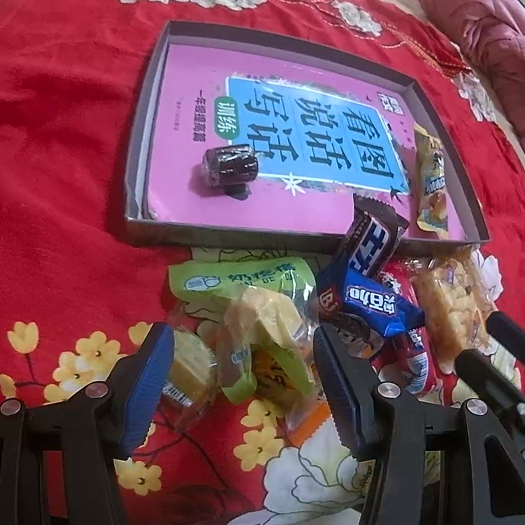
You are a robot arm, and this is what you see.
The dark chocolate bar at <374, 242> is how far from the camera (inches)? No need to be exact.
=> 6
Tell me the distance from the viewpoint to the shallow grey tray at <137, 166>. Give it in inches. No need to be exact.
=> 7
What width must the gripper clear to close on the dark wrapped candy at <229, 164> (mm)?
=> 35
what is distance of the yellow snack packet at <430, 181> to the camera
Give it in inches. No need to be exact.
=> 9
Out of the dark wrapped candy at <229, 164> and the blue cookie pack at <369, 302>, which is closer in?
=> blue cookie pack
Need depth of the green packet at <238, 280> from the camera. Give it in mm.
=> 158
